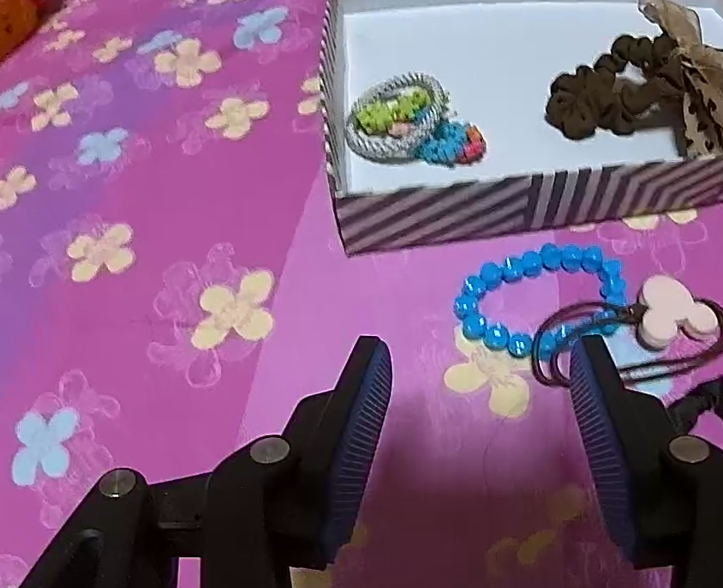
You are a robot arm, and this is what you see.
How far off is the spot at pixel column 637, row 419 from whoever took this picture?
Estimated at 8.3 centimeters.
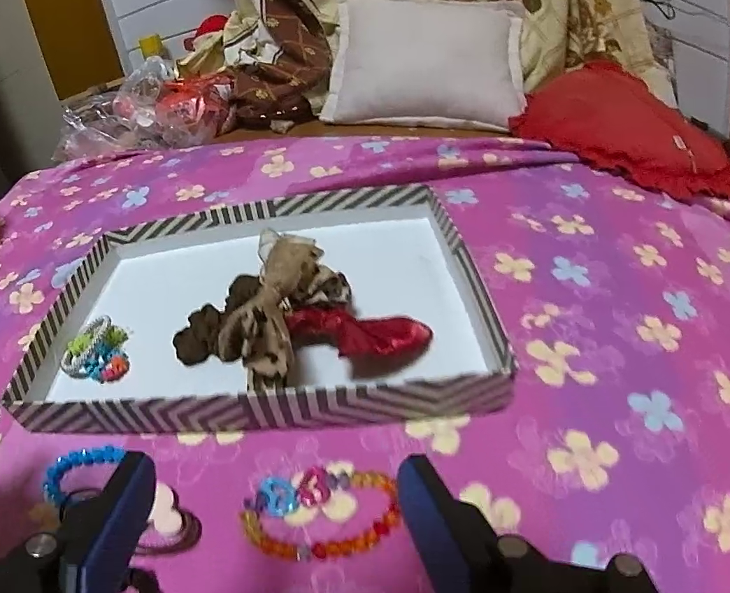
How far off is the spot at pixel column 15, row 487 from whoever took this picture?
Estimated at 19.0 centimeters.
